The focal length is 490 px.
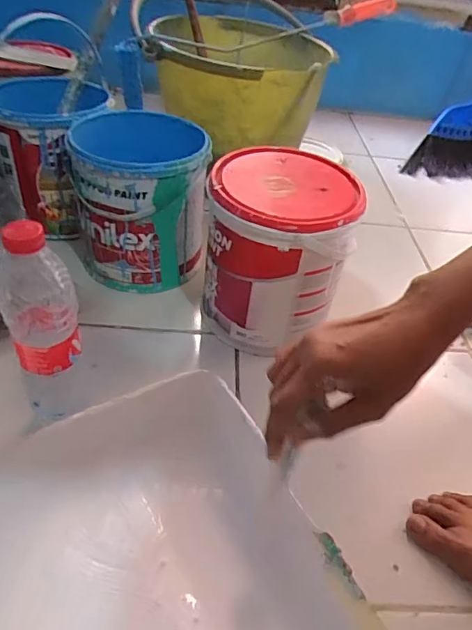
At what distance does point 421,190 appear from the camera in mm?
1094

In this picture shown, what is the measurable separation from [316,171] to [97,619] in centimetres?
50.1

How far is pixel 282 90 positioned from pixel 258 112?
0.162ft

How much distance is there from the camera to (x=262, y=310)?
57.1cm

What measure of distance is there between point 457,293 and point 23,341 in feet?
1.12

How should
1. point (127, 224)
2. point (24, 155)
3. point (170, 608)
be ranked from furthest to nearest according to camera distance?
point (24, 155) → point (127, 224) → point (170, 608)

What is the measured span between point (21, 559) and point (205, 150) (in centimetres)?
47.3

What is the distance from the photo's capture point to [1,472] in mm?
409

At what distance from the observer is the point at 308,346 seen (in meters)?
0.32

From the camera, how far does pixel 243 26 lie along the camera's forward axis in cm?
90.1

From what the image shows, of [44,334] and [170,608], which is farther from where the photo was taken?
[44,334]

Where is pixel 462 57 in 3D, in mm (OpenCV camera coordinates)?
(629, -714, 1354)

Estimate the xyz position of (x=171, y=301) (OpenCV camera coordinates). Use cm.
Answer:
(-9.1, -1.9, 68.9)

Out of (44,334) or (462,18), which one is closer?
(44,334)

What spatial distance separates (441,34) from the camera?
1.27 meters

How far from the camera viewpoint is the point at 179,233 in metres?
0.65

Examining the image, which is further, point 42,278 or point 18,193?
point 18,193

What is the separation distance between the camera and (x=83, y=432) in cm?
44.2

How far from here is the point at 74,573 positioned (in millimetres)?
382

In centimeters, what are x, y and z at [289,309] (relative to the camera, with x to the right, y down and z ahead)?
(6.2, -0.6, 56.8)

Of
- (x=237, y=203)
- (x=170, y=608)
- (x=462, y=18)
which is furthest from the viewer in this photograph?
(x=462, y=18)

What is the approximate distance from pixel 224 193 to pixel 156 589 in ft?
1.23

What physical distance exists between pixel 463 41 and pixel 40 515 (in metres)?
1.50
